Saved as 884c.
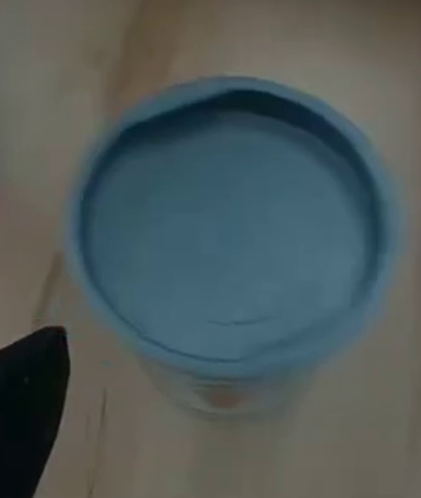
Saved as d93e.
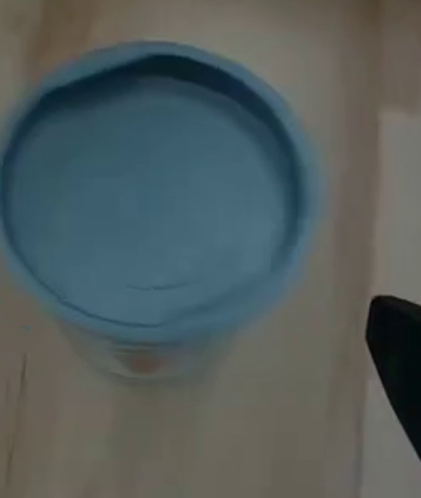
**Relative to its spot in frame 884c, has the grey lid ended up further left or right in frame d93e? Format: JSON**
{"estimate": "left"}

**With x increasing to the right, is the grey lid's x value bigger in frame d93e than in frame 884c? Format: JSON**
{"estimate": "no"}

